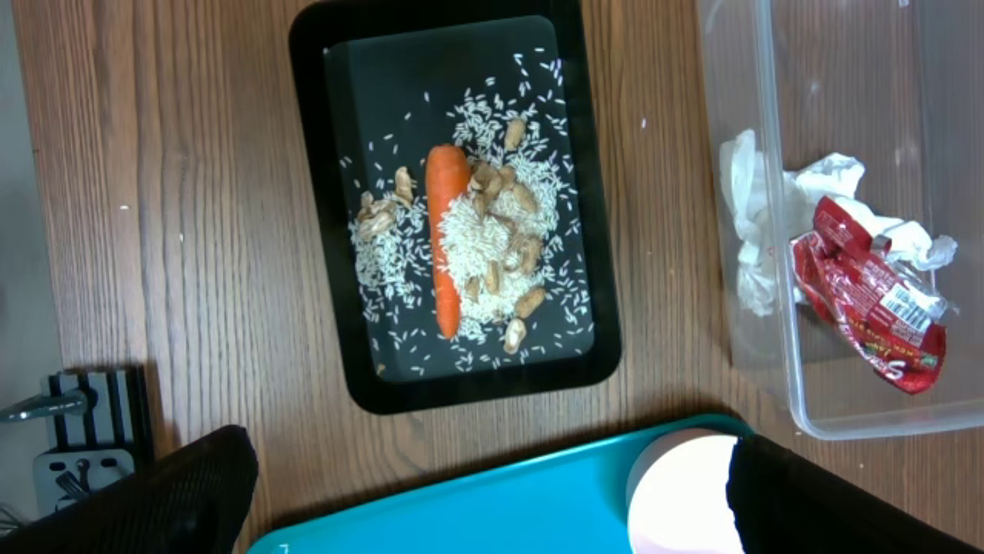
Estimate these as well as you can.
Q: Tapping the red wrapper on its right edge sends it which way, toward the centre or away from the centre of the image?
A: Toward the centre
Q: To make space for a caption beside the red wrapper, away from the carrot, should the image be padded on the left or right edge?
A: Right
